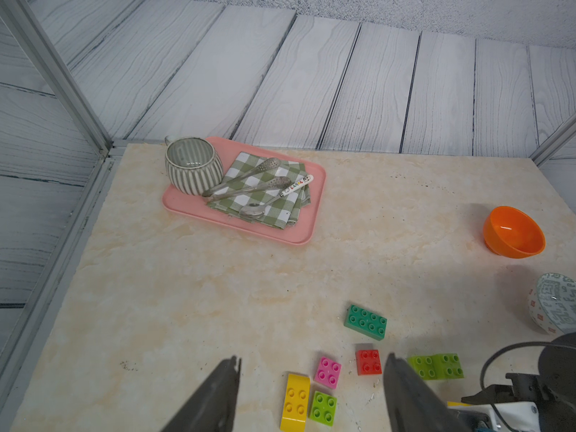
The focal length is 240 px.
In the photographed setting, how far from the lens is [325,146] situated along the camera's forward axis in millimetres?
615

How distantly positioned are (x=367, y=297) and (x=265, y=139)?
406 mm

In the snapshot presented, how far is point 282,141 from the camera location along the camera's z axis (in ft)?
1.97

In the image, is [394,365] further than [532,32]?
No

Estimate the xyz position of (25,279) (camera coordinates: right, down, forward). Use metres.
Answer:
(-0.415, 0.095, 0.411)

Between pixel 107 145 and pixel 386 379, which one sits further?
pixel 107 145

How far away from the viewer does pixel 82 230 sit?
0.46 meters

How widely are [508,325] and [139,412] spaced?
1.954 feet

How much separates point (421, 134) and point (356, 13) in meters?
0.31

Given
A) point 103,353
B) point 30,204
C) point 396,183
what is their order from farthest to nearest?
point 396,183 → point 30,204 → point 103,353

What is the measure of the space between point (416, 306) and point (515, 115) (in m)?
0.55

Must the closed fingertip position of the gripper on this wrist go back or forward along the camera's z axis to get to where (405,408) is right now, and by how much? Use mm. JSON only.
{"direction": "back", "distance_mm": 25}

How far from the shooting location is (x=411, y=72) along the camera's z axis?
499 millimetres

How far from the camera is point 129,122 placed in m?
0.56

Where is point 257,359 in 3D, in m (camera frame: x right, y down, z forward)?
(-0.043, 0.200, 0.352)

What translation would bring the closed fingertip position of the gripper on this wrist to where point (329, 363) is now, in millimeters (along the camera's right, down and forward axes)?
(54, 146, 245)

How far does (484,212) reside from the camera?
1.756 feet

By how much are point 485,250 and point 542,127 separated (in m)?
0.41

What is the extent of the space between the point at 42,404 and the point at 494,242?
0.75m

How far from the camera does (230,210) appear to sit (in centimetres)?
47.4

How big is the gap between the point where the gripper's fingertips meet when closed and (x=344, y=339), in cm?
32.0

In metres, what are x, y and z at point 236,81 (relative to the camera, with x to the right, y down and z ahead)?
(-0.099, -0.247, 0.501)

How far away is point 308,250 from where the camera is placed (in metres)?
0.45

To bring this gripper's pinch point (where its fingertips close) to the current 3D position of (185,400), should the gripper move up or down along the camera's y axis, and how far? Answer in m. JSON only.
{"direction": "down", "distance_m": 0.176}

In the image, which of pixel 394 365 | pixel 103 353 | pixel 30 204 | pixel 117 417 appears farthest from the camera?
pixel 30 204

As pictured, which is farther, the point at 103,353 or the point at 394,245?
the point at 394,245

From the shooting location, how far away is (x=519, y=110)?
57.1 centimetres
